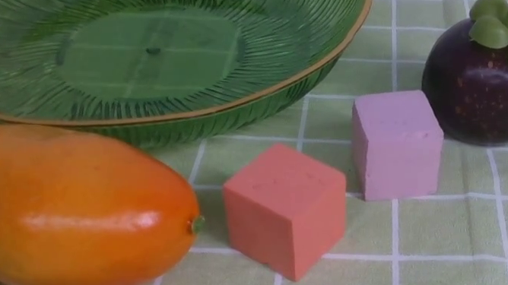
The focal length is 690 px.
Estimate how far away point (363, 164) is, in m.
0.307
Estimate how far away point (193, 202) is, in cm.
25.6
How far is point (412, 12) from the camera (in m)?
0.444
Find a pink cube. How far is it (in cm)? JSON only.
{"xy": [397, 133], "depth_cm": 29.2}
